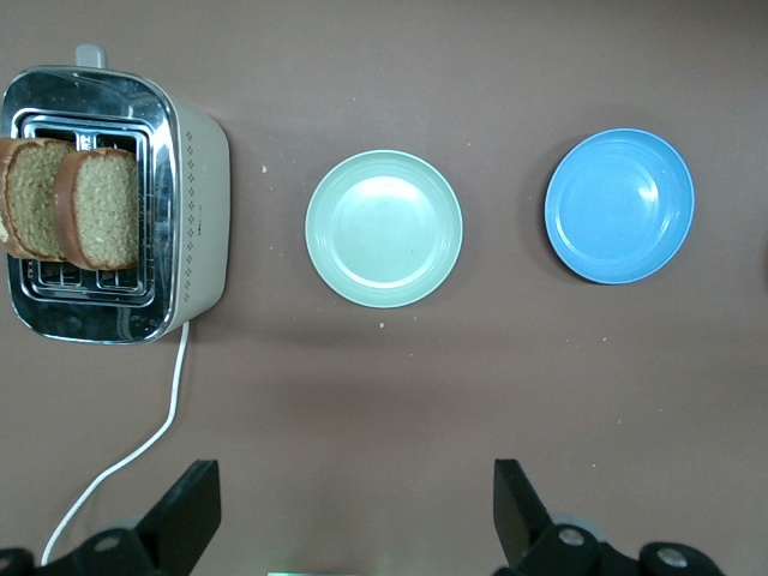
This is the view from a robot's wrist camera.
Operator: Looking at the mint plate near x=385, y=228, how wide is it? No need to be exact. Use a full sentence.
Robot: The real-world width of the mint plate near x=385, y=228 is close to 0.20 m.
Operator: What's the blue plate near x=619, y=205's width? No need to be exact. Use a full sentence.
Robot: The breadth of the blue plate near x=619, y=205 is about 0.20 m.
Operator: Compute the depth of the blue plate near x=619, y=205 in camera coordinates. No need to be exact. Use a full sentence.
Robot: The camera sees the blue plate near x=619, y=205 at a depth of 0.61 m.
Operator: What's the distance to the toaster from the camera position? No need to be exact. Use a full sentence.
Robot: The estimated depth of the toaster from the camera is 0.48 m.
